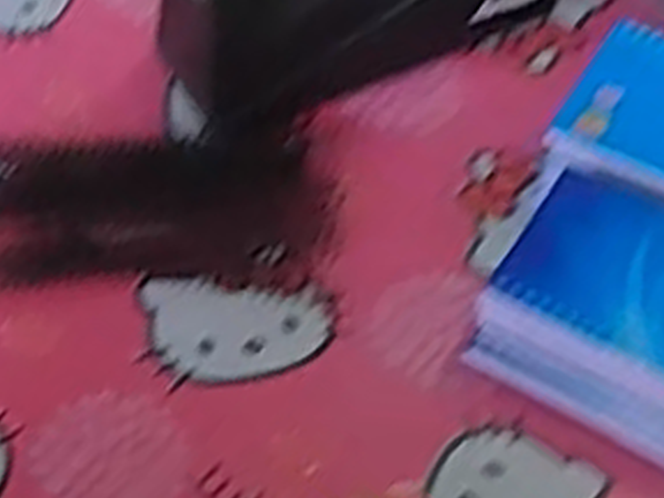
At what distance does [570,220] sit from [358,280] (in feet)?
0.328

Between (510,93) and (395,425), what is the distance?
0.214 m

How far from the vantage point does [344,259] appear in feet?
2.050

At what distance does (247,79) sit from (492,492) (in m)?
0.229

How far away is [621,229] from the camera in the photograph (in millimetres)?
587

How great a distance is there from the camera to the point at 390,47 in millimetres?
678

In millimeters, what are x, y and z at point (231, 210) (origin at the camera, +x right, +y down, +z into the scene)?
(-50, -18, 632)

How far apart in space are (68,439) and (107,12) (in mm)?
270

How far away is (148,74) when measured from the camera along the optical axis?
0.689 meters

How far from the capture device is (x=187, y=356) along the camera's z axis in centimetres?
58.9

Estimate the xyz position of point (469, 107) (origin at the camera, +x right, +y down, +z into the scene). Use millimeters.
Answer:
(69, -73, 694)

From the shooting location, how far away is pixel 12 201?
2.092 feet

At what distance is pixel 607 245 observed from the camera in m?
0.581

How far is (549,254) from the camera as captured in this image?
577 millimetres

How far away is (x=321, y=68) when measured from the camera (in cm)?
65.6

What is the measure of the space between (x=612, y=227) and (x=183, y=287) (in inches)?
7.66

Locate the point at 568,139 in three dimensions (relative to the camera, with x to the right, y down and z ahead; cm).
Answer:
(10.7, -4.9, 62.0)

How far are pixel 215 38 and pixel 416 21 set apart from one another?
115 millimetres
